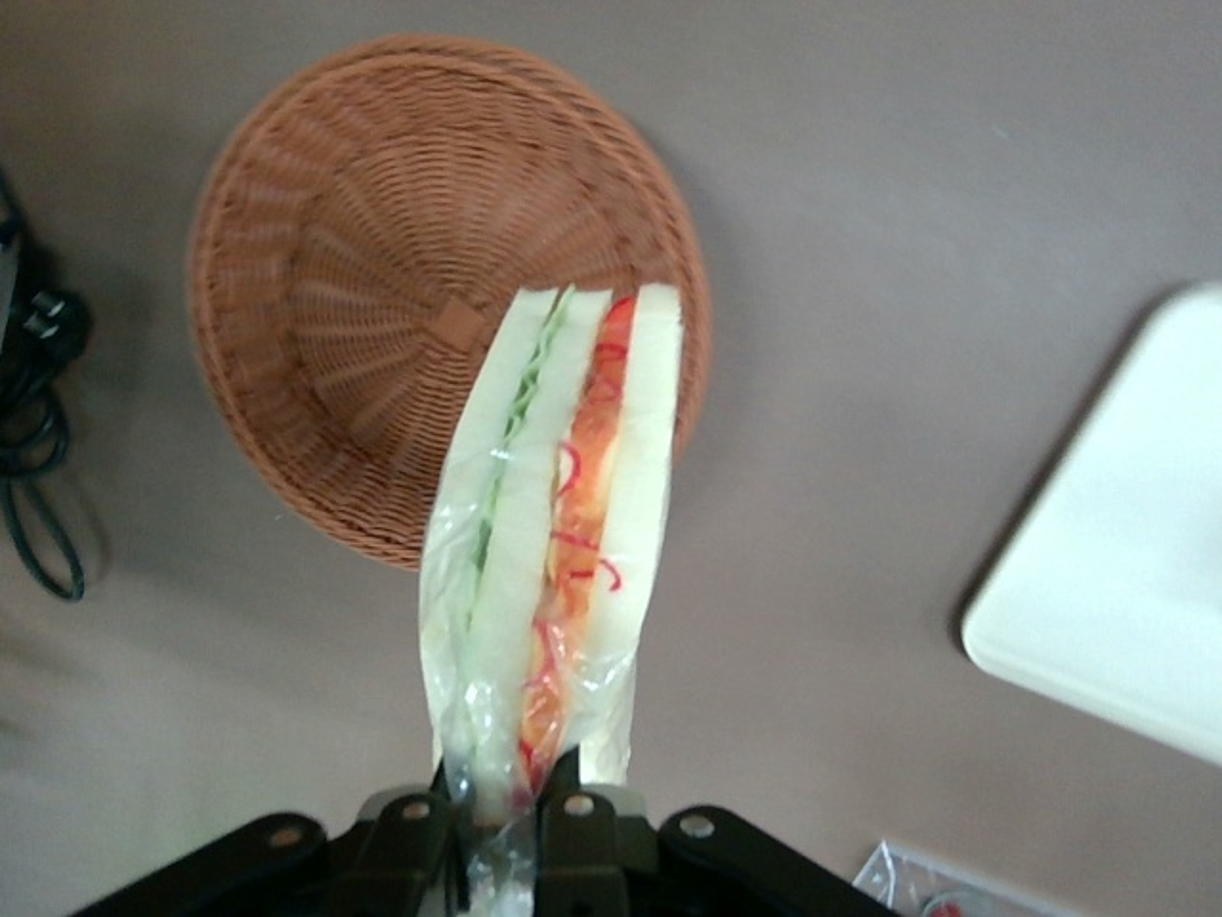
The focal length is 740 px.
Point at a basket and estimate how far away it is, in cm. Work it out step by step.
Location: (426, 176)
Edge pixels: (211, 383), (671, 182)
Span in the image = sqrt((671 - 211)**2 + (383 - 182)**2) = 502 px
Real span ~ 28.5 cm
Distance = focal length * real span / span in the image = 740 * 28.5 / 502 = 42.0 cm
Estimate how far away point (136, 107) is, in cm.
43.9
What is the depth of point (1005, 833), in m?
0.542
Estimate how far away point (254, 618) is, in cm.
54.8
